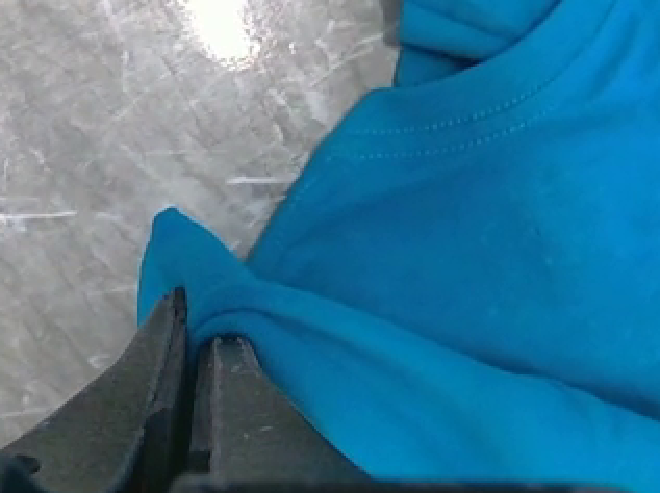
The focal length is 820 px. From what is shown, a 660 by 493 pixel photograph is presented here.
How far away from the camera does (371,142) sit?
0.260m

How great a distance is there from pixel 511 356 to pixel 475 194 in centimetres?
5.8

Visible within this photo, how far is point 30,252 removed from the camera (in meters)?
0.244

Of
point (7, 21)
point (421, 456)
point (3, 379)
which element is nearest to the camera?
point (7, 21)

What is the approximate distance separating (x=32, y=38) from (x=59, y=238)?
61 millimetres

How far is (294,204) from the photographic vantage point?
0.850ft

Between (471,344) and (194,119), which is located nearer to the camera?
(194,119)

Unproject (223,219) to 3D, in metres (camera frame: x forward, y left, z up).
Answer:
(0.257, 0.034, 0.009)

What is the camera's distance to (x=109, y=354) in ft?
0.846

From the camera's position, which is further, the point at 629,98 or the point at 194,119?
the point at 629,98

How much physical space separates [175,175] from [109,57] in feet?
0.135

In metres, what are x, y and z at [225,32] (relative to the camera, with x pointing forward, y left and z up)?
(0.244, 0.032, 0.065)

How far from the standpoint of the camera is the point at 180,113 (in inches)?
9.68

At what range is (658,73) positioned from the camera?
275 millimetres

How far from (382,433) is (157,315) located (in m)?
0.150

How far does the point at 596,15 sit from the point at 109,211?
16.6cm

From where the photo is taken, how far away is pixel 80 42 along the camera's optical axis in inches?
9.20

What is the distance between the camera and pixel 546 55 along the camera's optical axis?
0.865ft

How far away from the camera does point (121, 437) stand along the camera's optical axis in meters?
0.083

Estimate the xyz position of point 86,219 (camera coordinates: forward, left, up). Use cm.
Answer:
(24.6, 7.6, 0.8)

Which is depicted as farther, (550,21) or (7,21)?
(550,21)

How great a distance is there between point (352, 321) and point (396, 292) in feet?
0.069

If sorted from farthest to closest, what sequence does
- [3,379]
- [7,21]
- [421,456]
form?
[421,456] > [3,379] > [7,21]
